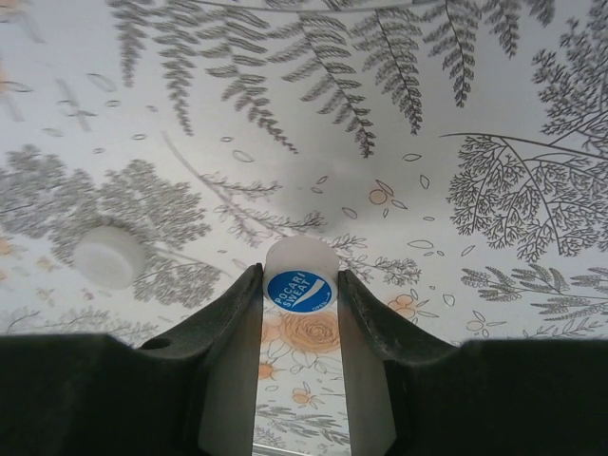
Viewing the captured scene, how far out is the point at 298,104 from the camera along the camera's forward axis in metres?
0.139

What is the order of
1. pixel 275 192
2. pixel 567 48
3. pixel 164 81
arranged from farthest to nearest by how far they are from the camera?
1. pixel 275 192
2. pixel 164 81
3. pixel 567 48

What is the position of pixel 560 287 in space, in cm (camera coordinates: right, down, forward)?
(11.9, 2.9, 17.4)

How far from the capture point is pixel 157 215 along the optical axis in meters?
0.176

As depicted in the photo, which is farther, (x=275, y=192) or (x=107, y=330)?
(x=107, y=330)

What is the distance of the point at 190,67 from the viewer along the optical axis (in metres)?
0.136

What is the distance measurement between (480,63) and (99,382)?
5.42 inches

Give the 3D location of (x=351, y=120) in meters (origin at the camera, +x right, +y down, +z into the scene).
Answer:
(0.017, -0.040, 0.140)

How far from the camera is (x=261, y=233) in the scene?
17.6 cm

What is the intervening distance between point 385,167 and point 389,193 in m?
0.012

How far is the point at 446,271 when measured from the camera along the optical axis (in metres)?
0.176

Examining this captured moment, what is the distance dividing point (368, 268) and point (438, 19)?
10.7 centimetres

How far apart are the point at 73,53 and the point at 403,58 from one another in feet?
0.394

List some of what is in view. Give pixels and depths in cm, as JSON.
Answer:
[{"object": "table", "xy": [494, 85], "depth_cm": 12.8}, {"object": "blue cap", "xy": [301, 288], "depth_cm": 13.5}, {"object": "pale cap", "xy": [109, 257], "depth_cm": 17.9}]

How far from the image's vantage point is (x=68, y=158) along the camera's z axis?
0.164 meters

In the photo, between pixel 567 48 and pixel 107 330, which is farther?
pixel 107 330

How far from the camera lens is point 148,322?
0.224 m

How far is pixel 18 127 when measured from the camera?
0.158 m
